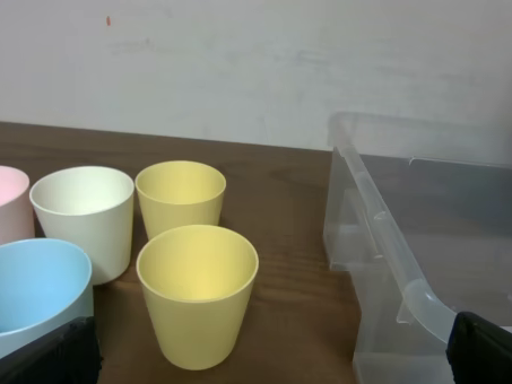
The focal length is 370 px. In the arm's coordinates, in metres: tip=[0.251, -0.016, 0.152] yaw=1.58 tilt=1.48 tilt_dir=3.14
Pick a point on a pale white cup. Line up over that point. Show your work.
Pale white cup: at (81, 197)
Spot straight below the gripper: below the picture
Error right in the picture ~ -0.151 m
Error up in the picture ~ 0.216 m
Picture right, in the arm's axes = (cos(yaw), sin(yaw)) = (cos(1.58), sin(1.58)) = (-0.009, 1.000)
Picture up, in the arm's axes = (-sin(yaw), cos(yaw)) = (-1.000, -0.009)
Move = error right * picture right + error up * picture up = -0.151 * (-0.009, 1.000) + 0.216 * (-1.000, -0.009) = (-0.215, -0.153) m
New position = tip + move = (0.251, -0.016) + (-0.215, -0.153) = (0.036, -0.169) m
Distance to move = sqrt((-0.215)**2 + (-0.153)**2) = 0.264 m
Already lined up (within 0.02 m)? 0.264 >= 0.02, so no
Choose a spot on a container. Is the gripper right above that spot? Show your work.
Container: at (466, 232)
Spot straight below the gripper: below the picture
Error right in the picture ~ 0.261 m
Error up in the picture ~ 0.292 m
Picture right, in the arm's axes = (cos(yaw), sin(yaw)) = (cos(1.58), sin(1.58)) = (-0.009, 1.000)
Picture up, in the arm's axes = (-sin(yaw), cos(yaw)) = (-1.000, -0.009)
Move = error right * picture right + error up * picture up = 0.261 * (-0.009, 1.000) + 0.292 * (-1.000, -0.009) = (-0.294, 0.258) m
New position = tip + move = (0.251, -0.016) + (-0.294, 0.258) = (-0.043, 0.242) m
Distance to move = sqrt((-0.294)**2 + 0.258**2) = 0.391 m
Lined up (within 0.02 m)? 0.391 >= 0.02, so no
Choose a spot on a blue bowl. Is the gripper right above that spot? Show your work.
Blue bowl: at (17, 291)
Spot straight below the gripper: below the picture
Error right in the picture ~ -0.149 m
Error up in the picture ~ 0.109 m
Picture right, in the arm's axes = (cos(yaw), sin(yaw)) = (cos(1.58), sin(1.58)) = (-0.009, 1.000)
Picture up, in the arm's axes = (-sin(yaw), cos(yaw)) = (-1.000, -0.009)
Move = error right * picture right + error up * picture up = -0.149 * (-0.009, 1.000) + 0.109 * (-1.000, -0.009) = (-0.108, -0.150) m
New position = tip + move = (0.251, -0.016) + (-0.108, -0.150) = (0.143, -0.166) m
Distance to move = sqrt((-0.108)**2 + (-0.150)**2) = 0.185 m
Lined up (within 0.02 m)? 0.185 >= 0.02, so no
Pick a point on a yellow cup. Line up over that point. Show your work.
Yellow cup: at (198, 261)
Spot straight below the gripper: below the picture
Error right in the picture ~ -0.037 m
Error up in the picture ~ 0.146 m
Picture right, in the arm's axes = (cos(yaw), sin(yaw)) = (cos(1.58), sin(1.58)) = (-0.009, 1.000)
Picture up, in the arm's axes = (-sin(yaw), cos(yaw)) = (-1.000, -0.009)
Move = error right * picture right + error up * picture up = -0.037 * (-0.009, 1.000) + 0.146 * (-1.000, -0.009) = (-0.146, -0.038) m
New position = tip + move = (0.251, -0.016) + (-0.146, -0.038) = (0.105, -0.054) m
Distance to move = sqrt((-0.146)**2 + (-0.038)**2) = 0.151 m
Already lined up (within 0.02 m)? 0.151 >= 0.02, so no
